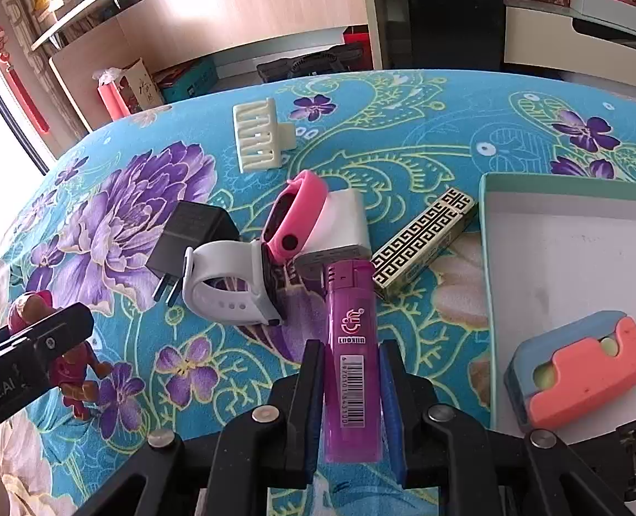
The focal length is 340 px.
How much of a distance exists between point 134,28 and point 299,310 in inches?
68.45

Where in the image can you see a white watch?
(228,284)

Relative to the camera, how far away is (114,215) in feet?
0.923

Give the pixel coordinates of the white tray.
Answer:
[625,237]

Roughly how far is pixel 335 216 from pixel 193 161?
18.1cm

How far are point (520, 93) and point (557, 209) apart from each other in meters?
0.153

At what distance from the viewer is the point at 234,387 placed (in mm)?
161

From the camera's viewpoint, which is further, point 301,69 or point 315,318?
point 301,69

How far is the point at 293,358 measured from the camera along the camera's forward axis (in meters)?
0.165

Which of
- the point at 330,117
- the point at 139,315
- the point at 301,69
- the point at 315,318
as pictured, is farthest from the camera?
the point at 301,69

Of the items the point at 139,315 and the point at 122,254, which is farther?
the point at 122,254

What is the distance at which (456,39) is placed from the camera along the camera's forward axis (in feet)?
2.967

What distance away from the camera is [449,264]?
17.5 centimetres

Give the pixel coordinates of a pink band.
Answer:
(294, 218)

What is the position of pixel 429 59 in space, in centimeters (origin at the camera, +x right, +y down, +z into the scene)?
(37.8, -70.4, 99.7)

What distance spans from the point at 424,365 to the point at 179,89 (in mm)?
1582

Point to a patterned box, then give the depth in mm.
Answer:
(424, 235), 174 mm

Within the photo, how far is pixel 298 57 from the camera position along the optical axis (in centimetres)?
111.8

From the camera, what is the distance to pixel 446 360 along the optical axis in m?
0.145

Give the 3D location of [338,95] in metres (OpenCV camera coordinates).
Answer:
(0.017, -0.153, 0.292)

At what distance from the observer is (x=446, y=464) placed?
0.196ft

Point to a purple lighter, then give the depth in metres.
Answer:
[352, 348], 0.116 metres
